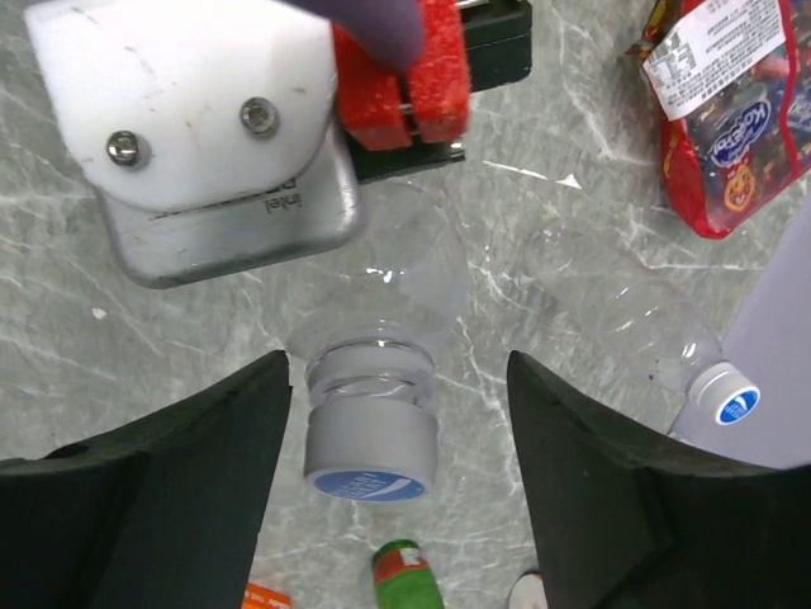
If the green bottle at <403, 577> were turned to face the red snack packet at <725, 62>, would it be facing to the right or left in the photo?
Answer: Right.
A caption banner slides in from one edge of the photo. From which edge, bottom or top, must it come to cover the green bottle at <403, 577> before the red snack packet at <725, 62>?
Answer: Bottom.
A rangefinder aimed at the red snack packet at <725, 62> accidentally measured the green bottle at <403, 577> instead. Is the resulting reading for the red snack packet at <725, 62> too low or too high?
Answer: Too high.
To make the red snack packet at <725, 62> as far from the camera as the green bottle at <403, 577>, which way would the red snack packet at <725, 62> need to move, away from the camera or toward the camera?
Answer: Away from the camera.
